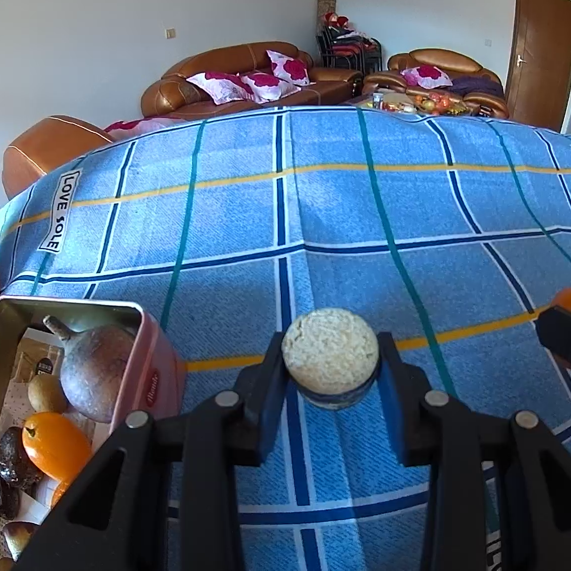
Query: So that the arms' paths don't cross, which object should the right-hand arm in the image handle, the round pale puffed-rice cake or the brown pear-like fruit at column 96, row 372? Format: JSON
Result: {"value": "the round pale puffed-rice cake"}
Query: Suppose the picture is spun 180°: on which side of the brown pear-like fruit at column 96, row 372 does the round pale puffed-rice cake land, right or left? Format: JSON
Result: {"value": "left"}
